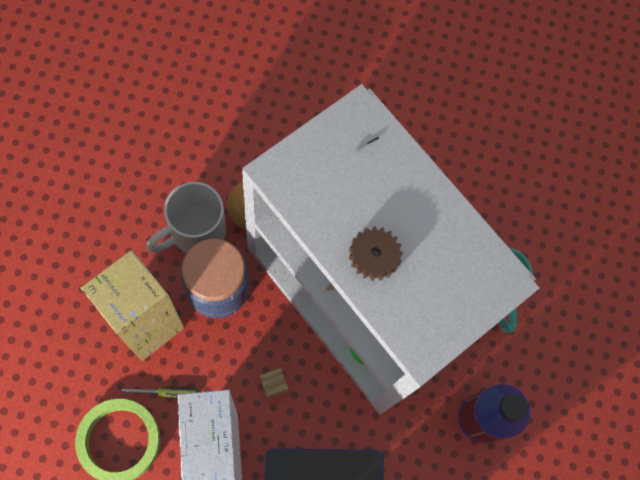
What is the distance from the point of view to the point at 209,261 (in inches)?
39.94

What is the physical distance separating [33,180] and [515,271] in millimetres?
661

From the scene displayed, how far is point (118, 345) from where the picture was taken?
108.4 cm

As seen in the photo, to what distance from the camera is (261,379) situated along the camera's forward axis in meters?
1.055

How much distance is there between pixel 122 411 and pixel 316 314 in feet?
0.892

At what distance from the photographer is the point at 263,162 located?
855 millimetres

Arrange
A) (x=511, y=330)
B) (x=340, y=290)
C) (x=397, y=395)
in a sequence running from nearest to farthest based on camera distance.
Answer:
(x=340, y=290) → (x=397, y=395) → (x=511, y=330)

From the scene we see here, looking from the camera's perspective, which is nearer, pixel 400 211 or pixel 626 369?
pixel 400 211

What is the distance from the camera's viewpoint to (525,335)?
1121mm

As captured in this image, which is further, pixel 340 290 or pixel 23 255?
pixel 23 255

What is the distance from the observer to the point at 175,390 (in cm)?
105.8

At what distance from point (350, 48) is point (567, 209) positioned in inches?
15.11

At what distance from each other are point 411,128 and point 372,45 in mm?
140

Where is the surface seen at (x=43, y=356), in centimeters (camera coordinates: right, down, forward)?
(-35.0, 14.7, 107.4)

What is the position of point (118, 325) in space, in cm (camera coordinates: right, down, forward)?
(-21.2, 9.0, 89.3)

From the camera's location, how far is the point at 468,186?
1.177 meters

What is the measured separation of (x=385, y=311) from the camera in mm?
820

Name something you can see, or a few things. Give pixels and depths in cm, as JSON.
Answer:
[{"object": "cube", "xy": [273, 383], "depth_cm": 105.4}, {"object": "jar", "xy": [215, 278], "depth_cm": 100.9}]
